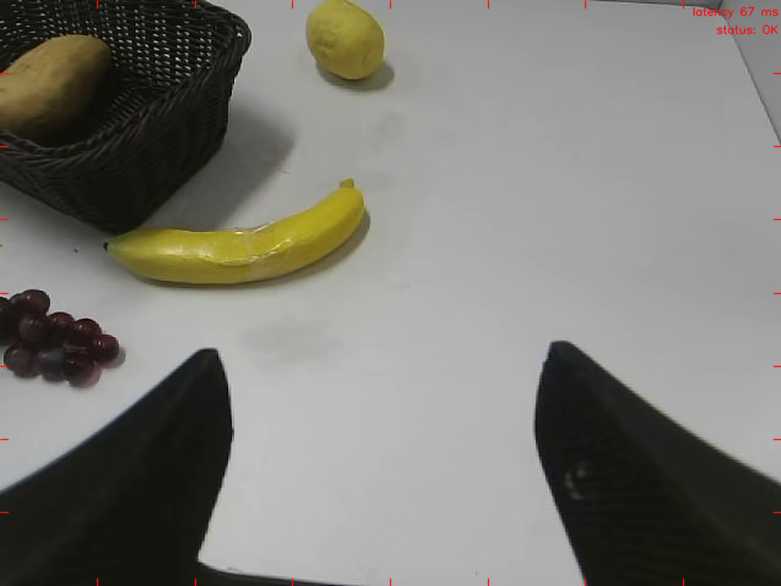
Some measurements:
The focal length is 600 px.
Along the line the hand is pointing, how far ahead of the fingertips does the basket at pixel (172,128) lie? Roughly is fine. 28 cm
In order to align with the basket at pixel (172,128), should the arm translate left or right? left
